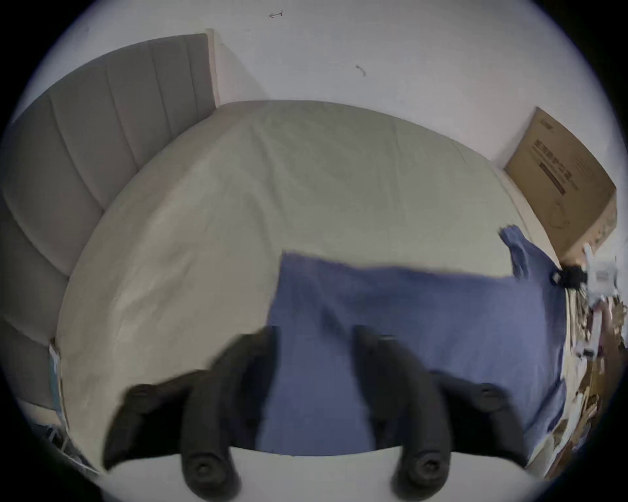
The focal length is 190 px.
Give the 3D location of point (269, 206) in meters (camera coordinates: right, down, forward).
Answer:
(-0.060, -0.060, 0.239)

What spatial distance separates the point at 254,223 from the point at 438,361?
0.262 m

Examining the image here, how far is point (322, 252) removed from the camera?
8.18 inches

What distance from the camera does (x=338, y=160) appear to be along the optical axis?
0.318m

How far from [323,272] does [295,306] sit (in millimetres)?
46

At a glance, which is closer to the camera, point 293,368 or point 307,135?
point 293,368

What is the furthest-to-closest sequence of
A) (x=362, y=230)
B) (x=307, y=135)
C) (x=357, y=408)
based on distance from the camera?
1. (x=307, y=135)
2. (x=362, y=230)
3. (x=357, y=408)

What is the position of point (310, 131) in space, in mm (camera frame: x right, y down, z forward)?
(-8, -286, 384)

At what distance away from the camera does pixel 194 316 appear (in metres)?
0.156

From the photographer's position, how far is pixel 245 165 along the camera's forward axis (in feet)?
0.954

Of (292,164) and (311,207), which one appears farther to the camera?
(292,164)

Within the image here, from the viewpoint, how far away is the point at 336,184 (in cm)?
27.5

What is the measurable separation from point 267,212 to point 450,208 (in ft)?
1.067

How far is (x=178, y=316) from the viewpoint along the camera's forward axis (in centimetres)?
15.4

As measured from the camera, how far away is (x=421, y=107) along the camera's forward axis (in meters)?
0.528

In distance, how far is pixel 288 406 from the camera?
0.402 feet

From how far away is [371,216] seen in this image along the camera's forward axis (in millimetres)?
246

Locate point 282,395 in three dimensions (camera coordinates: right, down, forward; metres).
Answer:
(-0.027, 0.123, 0.127)

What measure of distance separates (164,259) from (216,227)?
8.1cm

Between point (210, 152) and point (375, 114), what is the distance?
0.597 m

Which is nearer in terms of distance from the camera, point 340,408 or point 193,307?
point 340,408

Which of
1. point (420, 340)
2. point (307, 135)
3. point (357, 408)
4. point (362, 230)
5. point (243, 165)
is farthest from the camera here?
point (307, 135)

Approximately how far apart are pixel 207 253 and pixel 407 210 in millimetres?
286
